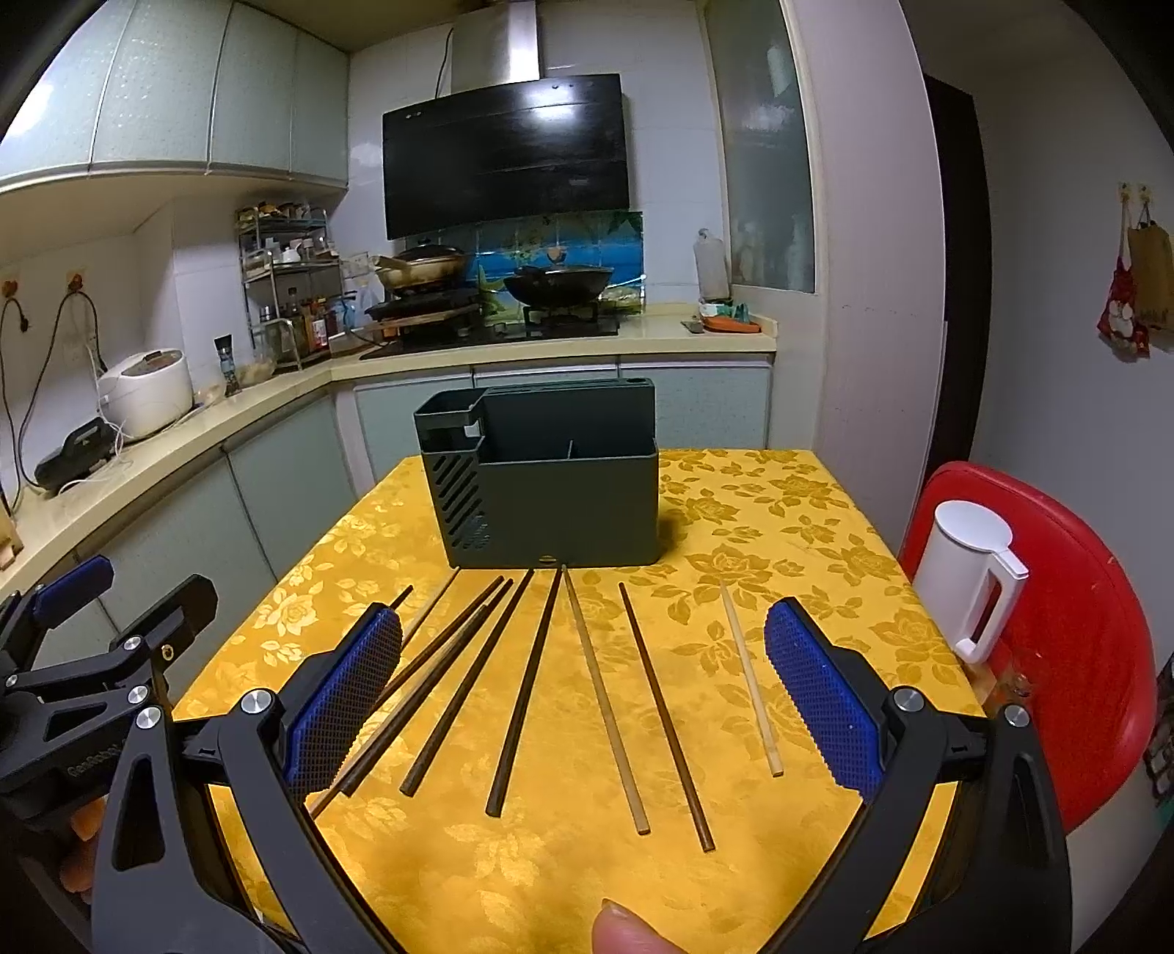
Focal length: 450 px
### The dark green utensil holder at (558, 492) remains still. In the picture, must the chopsticks at (525, 683) travel down or up to get to it?
up

### In this gripper camera view, is the dark green utensil holder at (558, 492) too wide to fit between fingers that open to 0.1 m? Return a boolean.
True

